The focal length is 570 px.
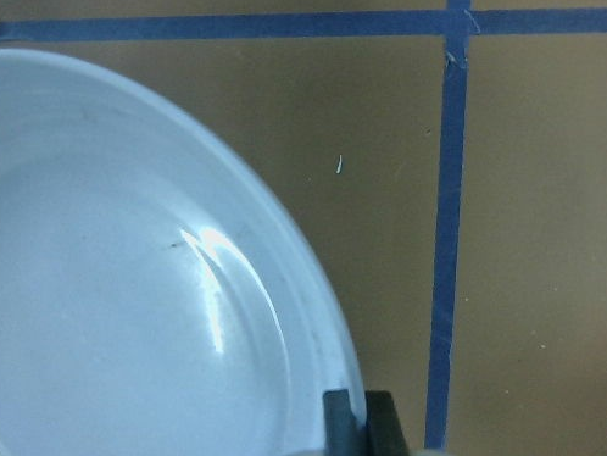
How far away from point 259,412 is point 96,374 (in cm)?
5.7

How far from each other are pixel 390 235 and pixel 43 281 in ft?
0.474

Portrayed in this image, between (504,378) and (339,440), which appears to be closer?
(339,440)

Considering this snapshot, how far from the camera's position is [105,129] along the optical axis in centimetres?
17.0

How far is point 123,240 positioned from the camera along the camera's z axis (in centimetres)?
18.2

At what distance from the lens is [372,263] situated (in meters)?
0.263

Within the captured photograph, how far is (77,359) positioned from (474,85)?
18.8cm

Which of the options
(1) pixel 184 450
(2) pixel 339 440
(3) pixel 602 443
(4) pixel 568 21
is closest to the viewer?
(2) pixel 339 440

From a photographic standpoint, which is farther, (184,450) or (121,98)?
(184,450)

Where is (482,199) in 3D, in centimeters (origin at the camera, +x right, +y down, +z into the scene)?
(7.9, -1.3, 24.8)

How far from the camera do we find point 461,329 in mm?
262

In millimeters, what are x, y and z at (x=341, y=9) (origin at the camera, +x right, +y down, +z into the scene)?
(17, -94, 243)

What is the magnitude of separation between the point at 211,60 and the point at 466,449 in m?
0.219

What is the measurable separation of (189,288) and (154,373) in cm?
3.2

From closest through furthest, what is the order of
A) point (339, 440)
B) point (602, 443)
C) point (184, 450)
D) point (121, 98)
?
point (339, 440)
point (121, 98)
point (184, 450)
point (602, 443)

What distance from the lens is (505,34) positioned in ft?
0.764

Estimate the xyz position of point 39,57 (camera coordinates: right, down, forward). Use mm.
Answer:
(-72, -46, 156)

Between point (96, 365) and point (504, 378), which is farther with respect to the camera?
point (504, 378)

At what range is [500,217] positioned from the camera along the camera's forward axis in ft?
0.815

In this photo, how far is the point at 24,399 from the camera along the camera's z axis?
7.80 inches

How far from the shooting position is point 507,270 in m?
0.252

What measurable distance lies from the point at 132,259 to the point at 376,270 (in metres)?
0.120

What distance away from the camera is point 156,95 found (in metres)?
0.252
